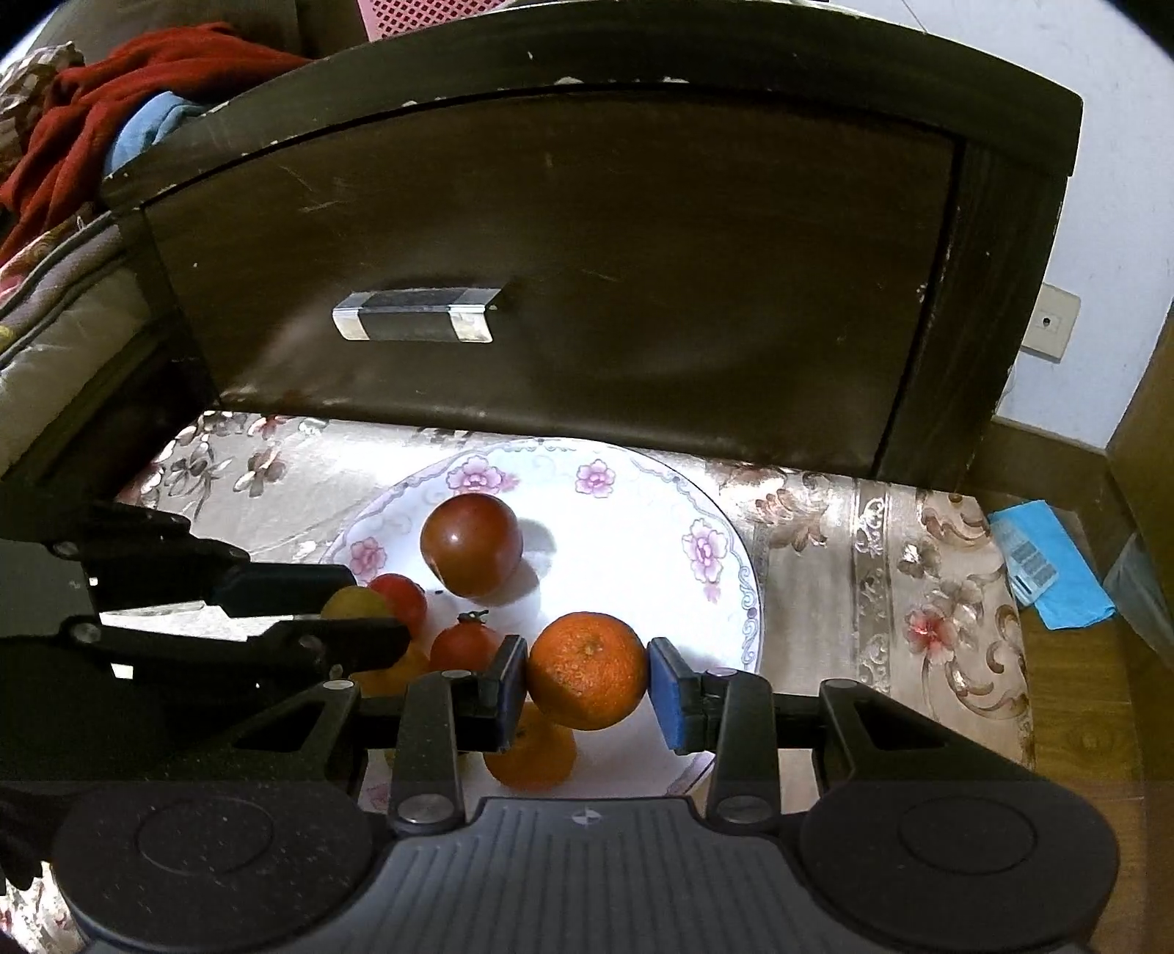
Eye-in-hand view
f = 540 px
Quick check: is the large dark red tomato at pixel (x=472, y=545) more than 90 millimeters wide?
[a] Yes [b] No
[b]
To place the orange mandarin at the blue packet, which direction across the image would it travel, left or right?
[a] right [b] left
[a]
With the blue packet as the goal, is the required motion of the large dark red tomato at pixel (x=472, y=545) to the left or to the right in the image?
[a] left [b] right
[b]
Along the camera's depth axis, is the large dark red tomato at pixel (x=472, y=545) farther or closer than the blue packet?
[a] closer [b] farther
[a]
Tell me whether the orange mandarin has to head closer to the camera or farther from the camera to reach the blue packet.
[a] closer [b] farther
[b]
